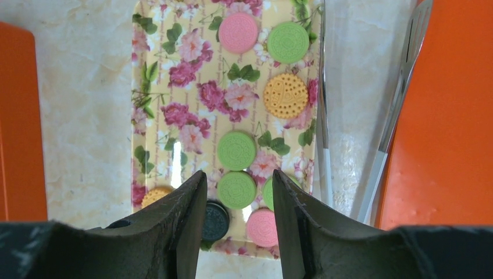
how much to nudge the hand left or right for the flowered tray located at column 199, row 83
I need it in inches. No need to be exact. 2 in left
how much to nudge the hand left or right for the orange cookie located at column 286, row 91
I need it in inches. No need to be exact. 2 in right
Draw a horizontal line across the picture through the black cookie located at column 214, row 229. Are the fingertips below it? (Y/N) N
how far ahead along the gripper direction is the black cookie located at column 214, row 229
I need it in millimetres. About 30 mm
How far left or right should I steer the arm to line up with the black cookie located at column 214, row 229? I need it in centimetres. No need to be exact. 3 cm left
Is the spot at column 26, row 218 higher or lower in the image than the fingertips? Lower
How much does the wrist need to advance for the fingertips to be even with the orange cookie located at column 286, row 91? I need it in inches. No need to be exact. About 5 in
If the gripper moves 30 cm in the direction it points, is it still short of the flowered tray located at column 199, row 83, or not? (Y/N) N
